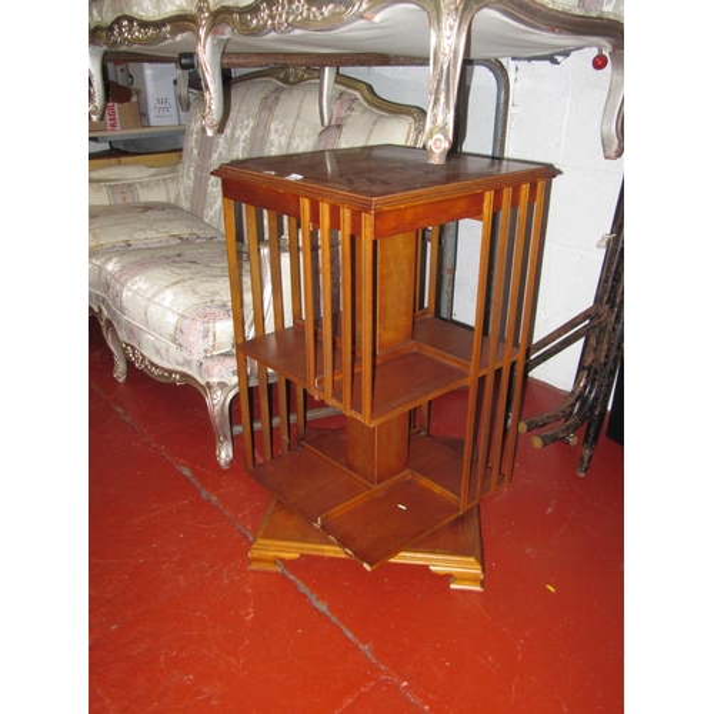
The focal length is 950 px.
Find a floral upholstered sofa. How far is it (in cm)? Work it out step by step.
Location: (189, 239)
Edge pixels: (114, 376), (317, 73)
Size in the image = √((317 − 114)² + (376 − 73)²) = 365 px
Physical size ≈ 96.8 cm
Distance = focal length × physical size / size in the image = 950 × 96.8 / 365 = 251.9 cm
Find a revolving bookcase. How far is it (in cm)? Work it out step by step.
Location: (381, 347)
Edge pixels: (377, 566), (381, 146)
Size in the image = √((381 − 377)² + (566 − 146)²) = 420 px
Physical size ≈ 86.9 cm
Distance = focal length × physical size / size in the image = 950 × 86.9 / 420 = 196.6 cm
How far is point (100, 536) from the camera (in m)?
2.107
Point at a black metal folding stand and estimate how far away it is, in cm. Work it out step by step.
Location: (590, 357)
Edge pixels: (579, 474), (621, 186)
Size in the image = √((621 − 579)² + (474 − 186)²) = 291 px
Physical size ≈ 68.0 cm
Distance = focal length × physical size / size in the image = 950 × 68.0 / 291 = 222.0 cm
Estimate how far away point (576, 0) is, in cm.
164.9
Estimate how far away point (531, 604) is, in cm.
193.2
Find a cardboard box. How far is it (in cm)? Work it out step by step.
Location: (156, 93)
Edge pixels: (146, 63), (166, 124)
Size in the image = √((166 − 146)² + (124 − 63)²) = 64 px
Physical size ≈ 24.0 cm
Distance = focal length × physical size / size in the image = 950 × 24.0 / 64 = 356.2 cm
